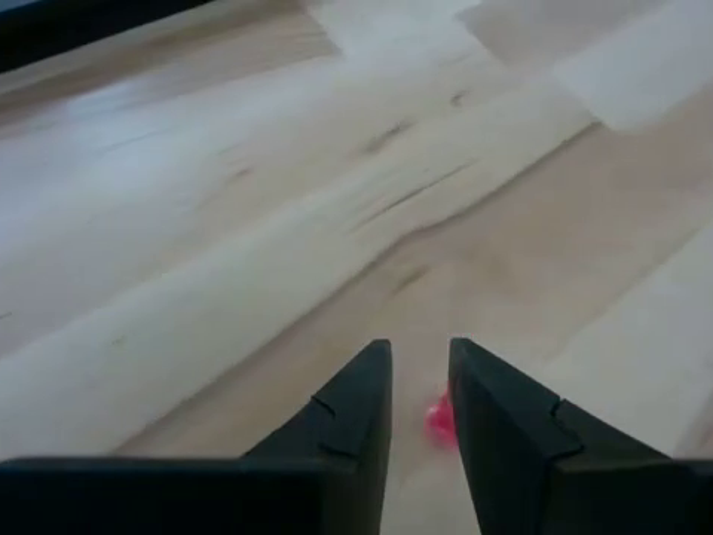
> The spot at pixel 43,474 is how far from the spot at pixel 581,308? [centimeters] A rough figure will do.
Somewhere around 15 centimeters.
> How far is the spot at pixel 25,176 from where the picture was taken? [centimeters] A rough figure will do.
The camera is 15 centimeters from the spot at pixel 25,176.
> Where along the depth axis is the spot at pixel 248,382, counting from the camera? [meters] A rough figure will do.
That's 0.13 meters.
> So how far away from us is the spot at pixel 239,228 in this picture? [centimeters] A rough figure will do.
Its depth is about 15 centimeters.
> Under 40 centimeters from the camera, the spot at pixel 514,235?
yes
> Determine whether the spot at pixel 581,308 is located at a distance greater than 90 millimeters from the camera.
yes
